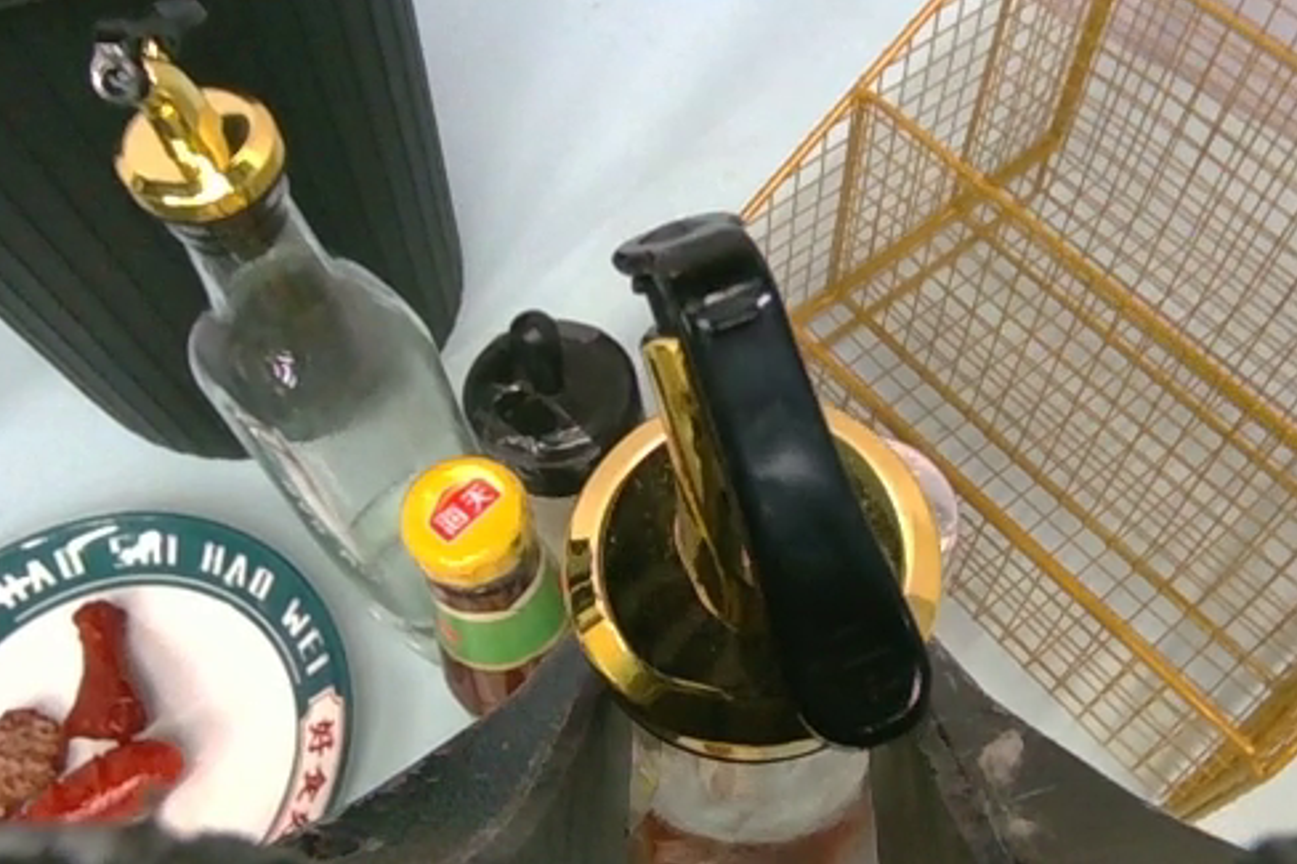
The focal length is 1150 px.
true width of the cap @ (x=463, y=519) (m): 0.03
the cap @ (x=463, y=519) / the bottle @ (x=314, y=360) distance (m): 0.06
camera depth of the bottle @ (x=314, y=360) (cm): 30
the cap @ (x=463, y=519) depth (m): 0.29
